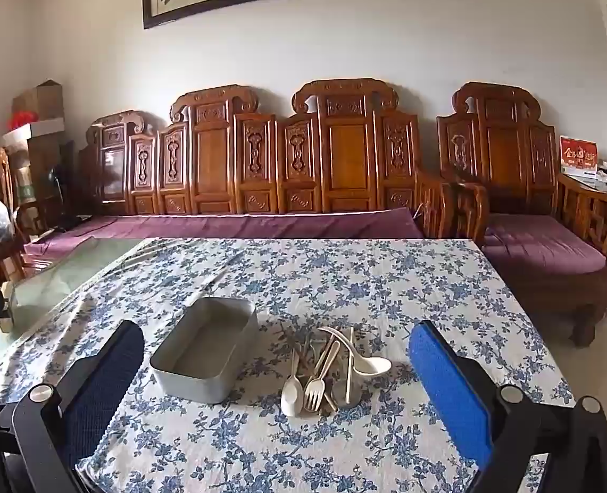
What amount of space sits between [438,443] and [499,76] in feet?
5.59

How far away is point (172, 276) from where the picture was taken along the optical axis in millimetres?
797

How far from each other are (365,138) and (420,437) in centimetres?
138.0

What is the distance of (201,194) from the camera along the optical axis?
168.3 centimetres

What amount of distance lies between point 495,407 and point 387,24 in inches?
68.47

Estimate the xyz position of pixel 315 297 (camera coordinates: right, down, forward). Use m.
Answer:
(0.026, 0.107, 0.687)

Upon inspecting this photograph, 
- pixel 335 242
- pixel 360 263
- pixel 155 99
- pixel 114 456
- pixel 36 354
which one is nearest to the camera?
pixel 114 456

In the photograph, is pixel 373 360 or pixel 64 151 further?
pixel 64 151

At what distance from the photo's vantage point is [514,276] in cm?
92.6

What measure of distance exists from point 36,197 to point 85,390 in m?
2.21

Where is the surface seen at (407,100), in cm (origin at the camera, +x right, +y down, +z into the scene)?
(52.8, -71.7, 145.8)

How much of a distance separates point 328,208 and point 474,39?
1.20 metres

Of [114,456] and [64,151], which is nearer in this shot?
[114,456]

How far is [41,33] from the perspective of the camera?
1516 millimetres

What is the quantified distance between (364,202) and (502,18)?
4.267 ft

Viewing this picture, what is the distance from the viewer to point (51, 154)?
164.1 centimetres

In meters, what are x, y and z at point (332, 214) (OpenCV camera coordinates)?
(0.137, -0.150, 1.523)

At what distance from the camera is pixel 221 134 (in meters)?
1.61

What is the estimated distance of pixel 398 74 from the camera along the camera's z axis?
4.648 ft

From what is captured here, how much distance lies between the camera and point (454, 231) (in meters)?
1.01

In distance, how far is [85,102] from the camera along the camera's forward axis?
170.9 centimetres

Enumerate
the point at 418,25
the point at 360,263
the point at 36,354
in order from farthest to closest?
the point at 418,25
the point at 360,263
the point at 36,354

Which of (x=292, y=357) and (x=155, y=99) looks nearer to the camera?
(x=292, y=357)
